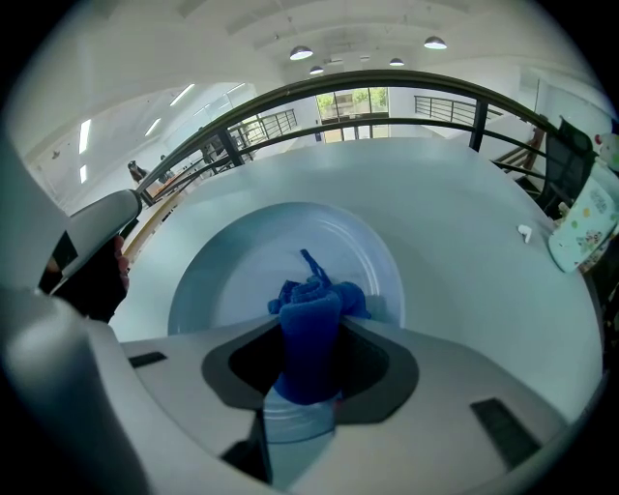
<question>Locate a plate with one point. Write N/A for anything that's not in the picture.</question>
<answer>(242, 271)</answer>
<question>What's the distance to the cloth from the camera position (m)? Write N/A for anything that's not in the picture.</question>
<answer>Relative to the camera, the cloth sits at a depth of 0.077 m.</answer>
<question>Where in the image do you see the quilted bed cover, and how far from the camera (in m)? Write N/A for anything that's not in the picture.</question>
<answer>N/A</answer>
